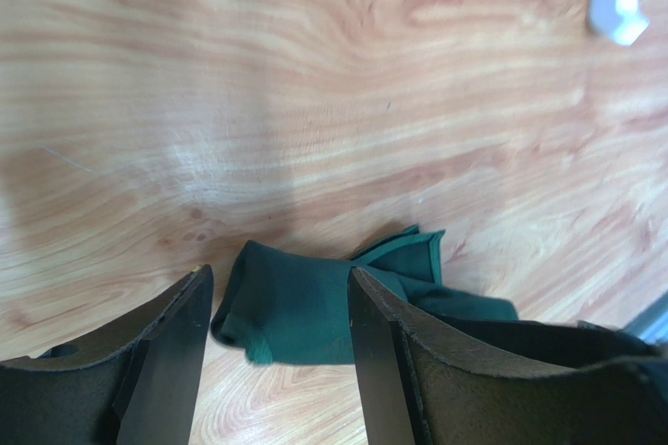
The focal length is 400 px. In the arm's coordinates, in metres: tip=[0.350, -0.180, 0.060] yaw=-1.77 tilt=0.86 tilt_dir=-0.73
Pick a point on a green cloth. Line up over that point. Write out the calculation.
Green cloth: pixel (280, 319)
Where the gripper would land: (229, 251)
Gap right in the picture ≈ 0.018 m
Gap up in the picture ≈ -0.031 m
Picture right, in the arm's axes = (cos(yaw), sin(yaw)) = (cos(-1.77), sin(-1.77)) = (-0.198, -0.980)
Picture up, in the arm's axes = (-sin(yaw), cos(yaw)) = (0.980, -0.198)
Move = gap right × picture right + gap up × picture up = 0.018 × (-0.198, -0.980) + (-0.031) × (0.980, -0.198) = (-0.034, -0.012) m
Target = tip + move = (0.350, -0.180) + (-0.034, -0.012) = (0.316, -0.192) m
Length of the move = √((-0.034)² + (-0.012)²) = 0.036 m
Lined up to begin with (within 0.02 m)? 0.036 ≥ 0.02, so no
